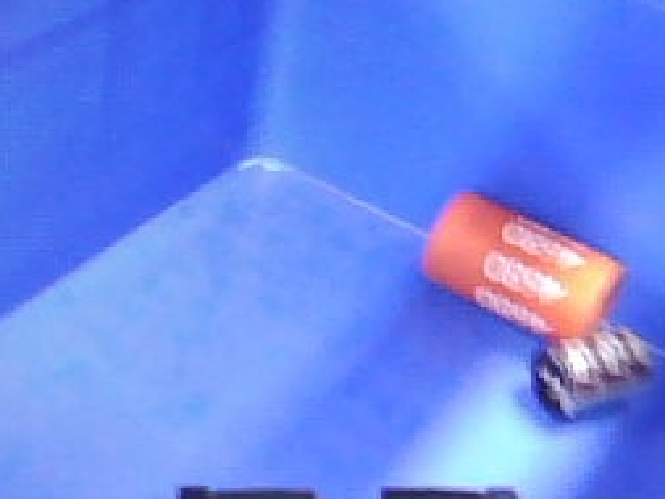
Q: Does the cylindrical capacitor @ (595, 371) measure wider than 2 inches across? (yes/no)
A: No.
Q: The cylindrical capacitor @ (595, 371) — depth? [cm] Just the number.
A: 54.8
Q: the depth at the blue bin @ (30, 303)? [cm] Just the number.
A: 54.5
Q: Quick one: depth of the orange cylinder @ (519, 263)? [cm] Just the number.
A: 57.6
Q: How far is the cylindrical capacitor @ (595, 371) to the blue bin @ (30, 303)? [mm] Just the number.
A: 230
